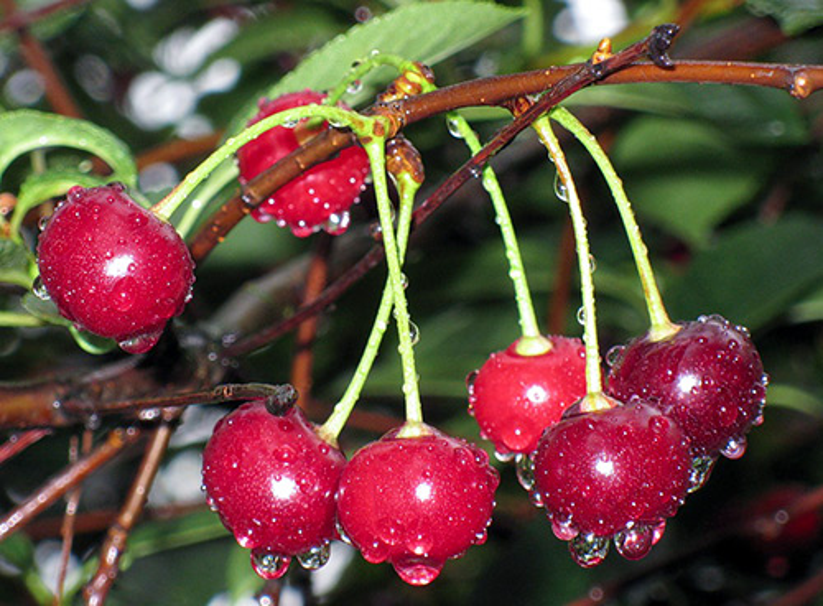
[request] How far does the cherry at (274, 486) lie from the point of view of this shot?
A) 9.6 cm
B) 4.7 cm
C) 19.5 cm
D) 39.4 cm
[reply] C
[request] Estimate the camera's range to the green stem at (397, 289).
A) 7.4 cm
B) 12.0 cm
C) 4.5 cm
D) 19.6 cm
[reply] D
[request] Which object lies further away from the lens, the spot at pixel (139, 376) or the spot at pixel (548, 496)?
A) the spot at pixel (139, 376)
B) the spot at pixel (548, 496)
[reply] A
